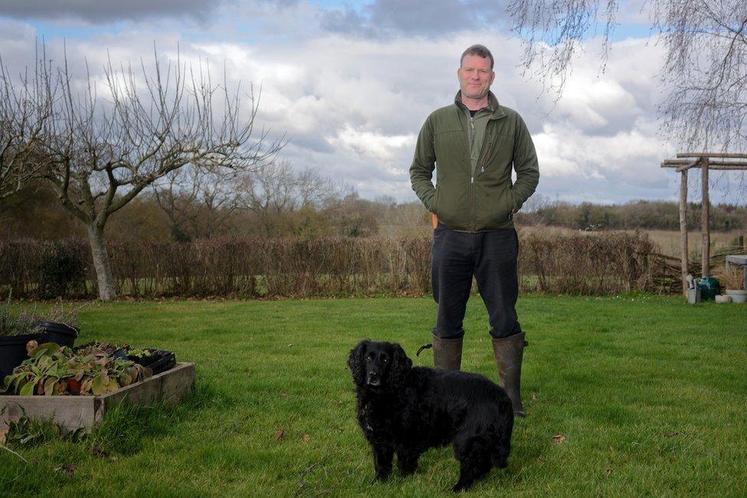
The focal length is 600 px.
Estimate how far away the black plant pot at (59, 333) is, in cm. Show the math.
Edges: (40, 327), (78, 337)
Actual size ≈ 32.8 cm
Size in the image = √((78 - 40)² + (337 - 327)²) = 39 px
Distance = focal length × actual size / size in the image = 600 × 32.8 / 39 = 504.6 cm
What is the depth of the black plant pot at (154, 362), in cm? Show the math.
Edges: (135, 363), (174, 353)
Actual size ≈ 32.5 cm
Size in the image = √((174 - 135)² + (363 - 353)²) = 40 px
Distance = focal length × actual size / size in the image = 600 × 32.5 / 40 = 487.5 cm
